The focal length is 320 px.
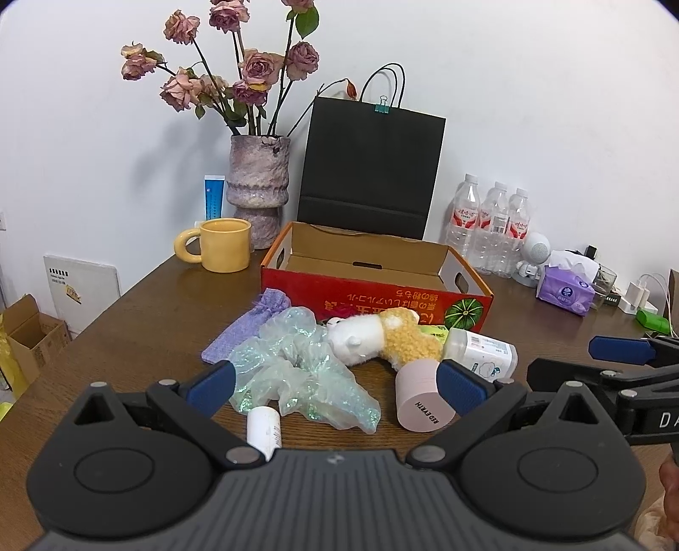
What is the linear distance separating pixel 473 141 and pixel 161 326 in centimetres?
71.8

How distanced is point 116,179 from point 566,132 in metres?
1.221

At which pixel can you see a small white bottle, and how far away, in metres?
(265,430), 0.228 metres

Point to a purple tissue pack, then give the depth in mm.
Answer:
(564, 293), 575 mm

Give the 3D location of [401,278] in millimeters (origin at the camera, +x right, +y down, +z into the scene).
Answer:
(126, -12, 608)

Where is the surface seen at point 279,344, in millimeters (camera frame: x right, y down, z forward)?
(-54, 57, 297)

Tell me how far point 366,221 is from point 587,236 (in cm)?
67.5

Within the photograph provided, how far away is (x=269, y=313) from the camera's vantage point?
392 millimetres

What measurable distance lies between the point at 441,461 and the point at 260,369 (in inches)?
9.31

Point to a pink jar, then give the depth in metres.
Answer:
(419, 403), 0.259 metres

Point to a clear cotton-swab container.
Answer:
(483,352)

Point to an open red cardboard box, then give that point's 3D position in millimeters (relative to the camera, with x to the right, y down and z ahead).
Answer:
[381, 295], at (59, 13, 415)

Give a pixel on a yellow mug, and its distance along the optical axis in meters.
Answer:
[223,244], 0.511 meters

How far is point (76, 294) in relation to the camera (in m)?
0.851

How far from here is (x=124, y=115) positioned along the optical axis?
2.033 feet

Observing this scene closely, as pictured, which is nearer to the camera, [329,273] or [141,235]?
[329,273]

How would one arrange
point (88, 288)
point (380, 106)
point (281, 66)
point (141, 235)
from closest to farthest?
point (281, 66), point (380, 106), point (141, 235), point (88, 288)

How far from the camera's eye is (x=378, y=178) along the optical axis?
57.0 centimetres

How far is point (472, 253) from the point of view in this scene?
0.713 meters

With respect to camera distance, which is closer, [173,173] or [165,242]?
[173,173]

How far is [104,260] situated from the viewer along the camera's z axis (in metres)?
0.803

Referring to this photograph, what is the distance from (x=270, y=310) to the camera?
39.2 centimetres

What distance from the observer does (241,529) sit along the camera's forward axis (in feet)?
0.122
